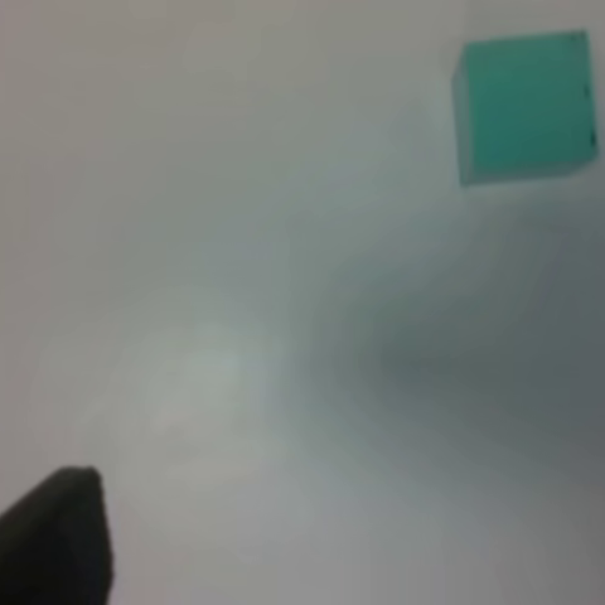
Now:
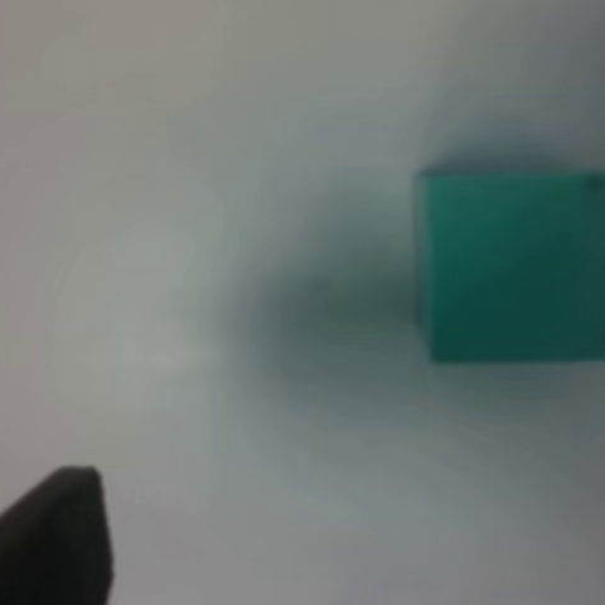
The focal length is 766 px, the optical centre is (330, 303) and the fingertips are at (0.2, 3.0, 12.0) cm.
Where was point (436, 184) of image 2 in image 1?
[470, 49]
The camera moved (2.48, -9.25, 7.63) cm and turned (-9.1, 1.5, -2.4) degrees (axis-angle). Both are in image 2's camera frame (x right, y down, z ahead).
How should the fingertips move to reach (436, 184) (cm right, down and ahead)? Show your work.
In image 1: (470, 49)
Lens distortion: small
Corrected for the turn = (470, 49) rotated by (9.1, -1.5, 2.4) degrees = (472, -87)
Disparity in y = -87 − 184 = -271 px
Pixels from centre = -87 − 303 = -390 px
Depth = (focal length × move down − pixels from centre × move ahead) ÷ disparity = (766 × (-9.25) − (-390) × 7.63) ÷ (-271) = (-7085.5 − (-2975.7)) ÷ (-271) = -4109.8 ÷ (-271) = 15.2 cm
Right of the camera = (x − centre x) × depth ÷ focal length = (436 − 330) × 15.2 ÷ 766 = 2.1 cm
Down from the camera = (y − centre y) × depth ÷ focal length = (184 − 303) × 15.2 ÷ 766 = -2.4 cm
Offset = (right, down, depth) − fingertips = (2.1, -2.4, 15.2) − (0.2, 3.0, 12.0) = (1.9, -5.4, 3.2) cm
Is that point where the fingertips would close? no
